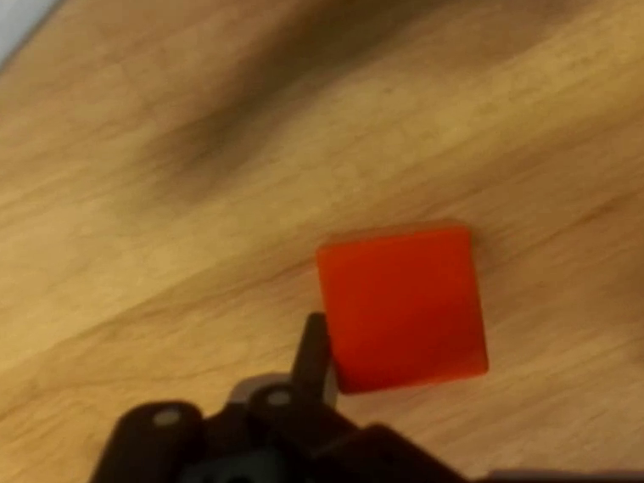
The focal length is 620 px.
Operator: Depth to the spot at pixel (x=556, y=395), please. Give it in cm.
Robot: 15.5 cm
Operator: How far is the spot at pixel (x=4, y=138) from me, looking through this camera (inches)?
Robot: 6.4 in
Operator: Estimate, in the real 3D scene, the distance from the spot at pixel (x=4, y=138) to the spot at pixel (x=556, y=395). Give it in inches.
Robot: 6.0 in
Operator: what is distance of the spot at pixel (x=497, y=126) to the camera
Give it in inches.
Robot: 5.9 in
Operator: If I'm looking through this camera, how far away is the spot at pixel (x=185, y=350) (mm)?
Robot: 164 mm
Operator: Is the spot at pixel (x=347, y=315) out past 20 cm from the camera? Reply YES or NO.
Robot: NO
